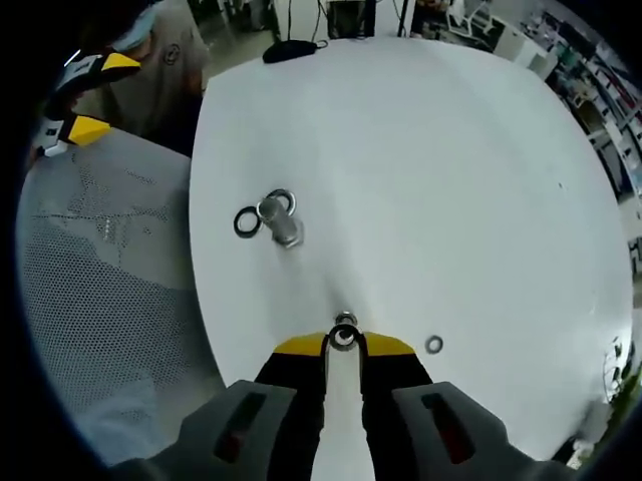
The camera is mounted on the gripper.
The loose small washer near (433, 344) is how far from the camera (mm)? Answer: ~175 millimetres
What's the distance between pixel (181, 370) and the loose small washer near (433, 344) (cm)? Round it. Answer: ~29 centimetres
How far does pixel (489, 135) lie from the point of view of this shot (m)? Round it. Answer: ~0.24 metres
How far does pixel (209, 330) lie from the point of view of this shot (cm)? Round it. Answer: ~19 centimetres
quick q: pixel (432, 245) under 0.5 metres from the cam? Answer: yes
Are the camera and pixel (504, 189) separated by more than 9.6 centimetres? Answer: yes
